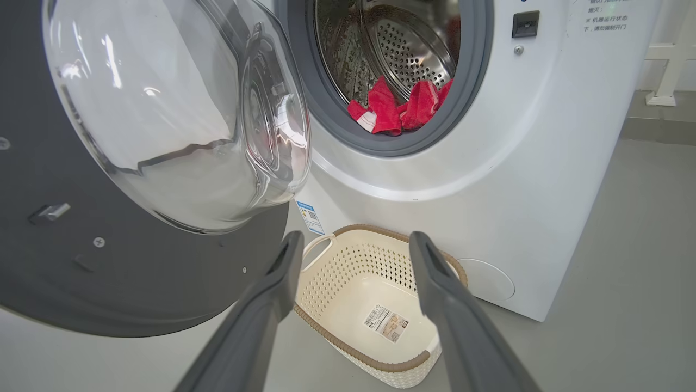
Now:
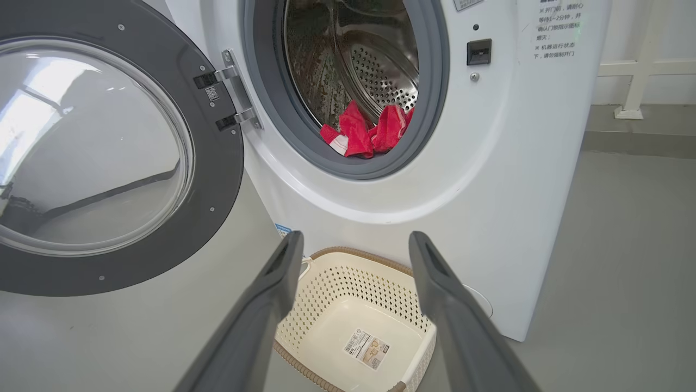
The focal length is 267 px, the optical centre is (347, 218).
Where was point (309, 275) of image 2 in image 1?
[331, 251]
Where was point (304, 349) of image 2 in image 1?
[325, 321]
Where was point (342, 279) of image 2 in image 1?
[363, 256]
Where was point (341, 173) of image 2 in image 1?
[368, 149]
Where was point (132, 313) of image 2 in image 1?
hidden
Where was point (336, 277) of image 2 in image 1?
[357, 255]
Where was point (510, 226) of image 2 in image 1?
[542, 205]
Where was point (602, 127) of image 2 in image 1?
[633, 113]
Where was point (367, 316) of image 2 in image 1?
[386, 293]
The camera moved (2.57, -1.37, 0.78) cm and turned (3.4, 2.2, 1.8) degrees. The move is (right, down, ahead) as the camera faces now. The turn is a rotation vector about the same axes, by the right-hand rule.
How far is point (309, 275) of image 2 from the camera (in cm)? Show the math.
Same point in image 1: (331, 251)
Lens distortion: small
Without the rotation = (331, 251) rotated by (-3.4, -2.2, -1.8) degrees = (322, 268)
Parallax in x = 322 - 309 = 13 px
Pixels from centre = 322 - 347 = -25 px
Depth = (focal length * move right - pixels from centre * move ahead) / parallax = (267 * 2.57 - (-25) * 0.78) / 13 = (686.19 - (-19.5)) / 13 = 705.69 / 13 = 54.3 cm
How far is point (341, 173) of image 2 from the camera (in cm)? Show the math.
Same point in image 1: (368, 149)
Lens distortion: small
Without the rotation = (368, 149) rotated by (-3.4, -2.2, -1.8) degrees = (356, 165)
Parallax in x = 356 - 341 = 15 px
Pixels from centre = 356 - 347 = 9 px
Depth = (focal length * move right - pixels from centre * move ahead) / parallax = (267 * 2.57 - 9 * 0.78) / 15 = (686.19 - 7.02) / 15 = 679.17 / 15 = 45.3 cm
